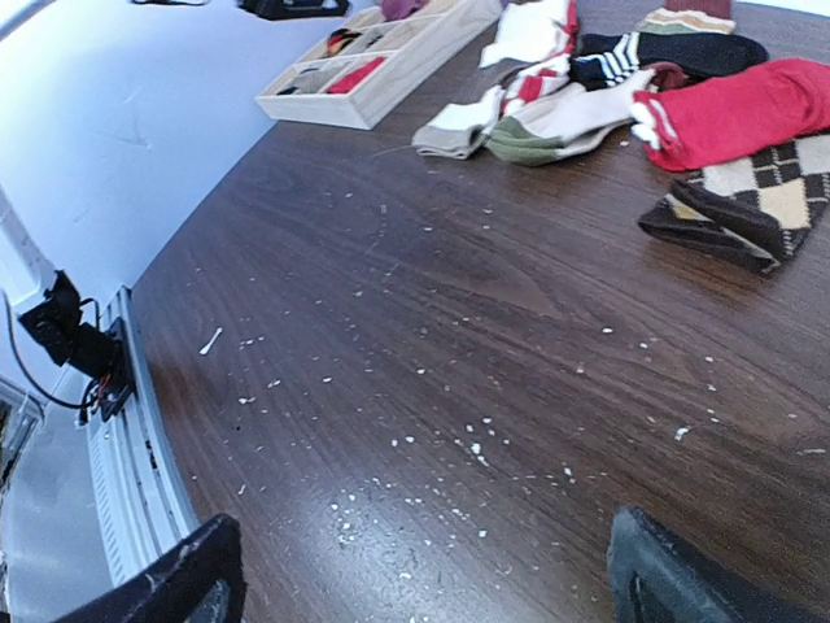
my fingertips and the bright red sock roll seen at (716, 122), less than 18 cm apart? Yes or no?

no

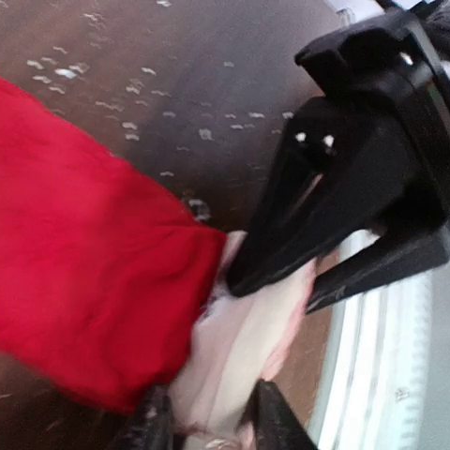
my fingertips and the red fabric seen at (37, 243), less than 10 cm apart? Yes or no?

yes

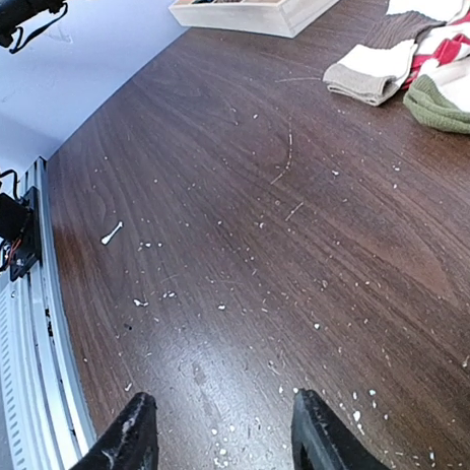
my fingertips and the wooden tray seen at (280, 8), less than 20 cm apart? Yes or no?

no

